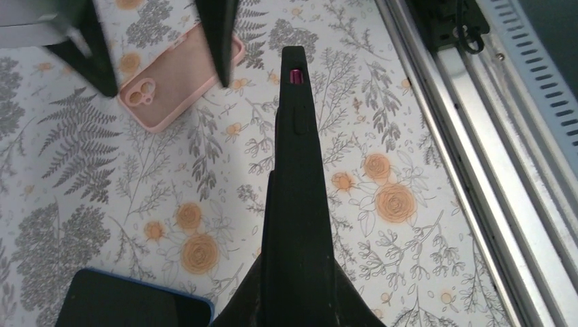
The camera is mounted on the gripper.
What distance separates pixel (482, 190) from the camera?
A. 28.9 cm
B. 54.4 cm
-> A
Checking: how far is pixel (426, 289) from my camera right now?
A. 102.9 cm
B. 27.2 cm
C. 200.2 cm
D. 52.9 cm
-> B
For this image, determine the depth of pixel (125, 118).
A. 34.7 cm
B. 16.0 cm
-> A
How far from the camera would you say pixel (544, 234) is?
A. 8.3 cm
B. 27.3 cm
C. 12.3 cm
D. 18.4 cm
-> B
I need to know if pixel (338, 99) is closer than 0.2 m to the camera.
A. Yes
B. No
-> B
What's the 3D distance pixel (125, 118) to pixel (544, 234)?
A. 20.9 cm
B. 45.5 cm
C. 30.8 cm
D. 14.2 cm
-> B
